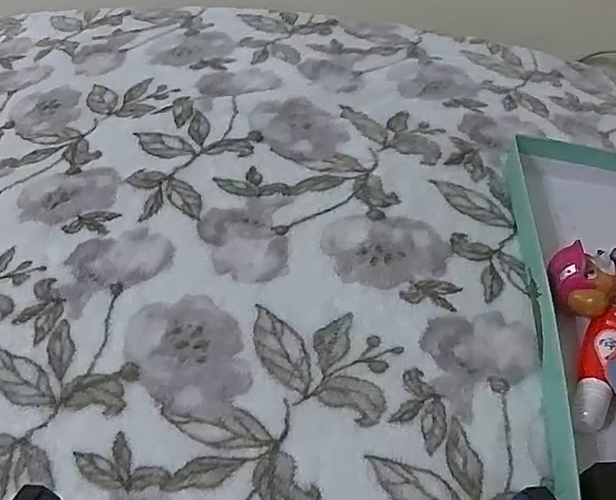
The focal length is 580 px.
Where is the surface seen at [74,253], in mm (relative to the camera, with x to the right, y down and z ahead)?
(-143, -1, 332)

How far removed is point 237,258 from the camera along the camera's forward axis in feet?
1.086

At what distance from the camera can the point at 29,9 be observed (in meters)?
0.592

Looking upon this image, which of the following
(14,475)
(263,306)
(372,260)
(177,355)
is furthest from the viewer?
(372,260)

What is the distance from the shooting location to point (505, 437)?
26.1 cm

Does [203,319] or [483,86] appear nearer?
[203,319]

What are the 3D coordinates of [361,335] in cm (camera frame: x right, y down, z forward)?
(2.8, 4.5, 29.9)

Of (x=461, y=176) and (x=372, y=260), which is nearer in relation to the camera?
(x=372, y=260)

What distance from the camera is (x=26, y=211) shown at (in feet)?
1.168

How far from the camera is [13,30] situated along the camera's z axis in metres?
0.548

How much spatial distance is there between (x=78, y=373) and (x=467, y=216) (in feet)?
0.827

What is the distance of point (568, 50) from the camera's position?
0.542 m

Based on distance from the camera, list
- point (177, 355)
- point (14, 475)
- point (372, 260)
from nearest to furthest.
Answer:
point (14, 475), point (177, 355), point (372, 260)

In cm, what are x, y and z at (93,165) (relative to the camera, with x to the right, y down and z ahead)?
(-15.1, -6.3, 38.7)

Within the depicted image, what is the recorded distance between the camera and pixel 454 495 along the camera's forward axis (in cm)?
24.1

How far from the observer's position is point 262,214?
355 millimetres

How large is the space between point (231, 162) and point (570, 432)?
27.0 cm

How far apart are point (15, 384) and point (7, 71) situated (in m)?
0.356

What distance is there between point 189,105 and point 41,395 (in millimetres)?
248

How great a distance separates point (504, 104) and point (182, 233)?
11.20 inches

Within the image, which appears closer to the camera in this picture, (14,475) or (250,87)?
(14,475)

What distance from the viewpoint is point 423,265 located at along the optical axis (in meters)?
0.332

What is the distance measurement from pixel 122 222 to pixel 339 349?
16.0 cm
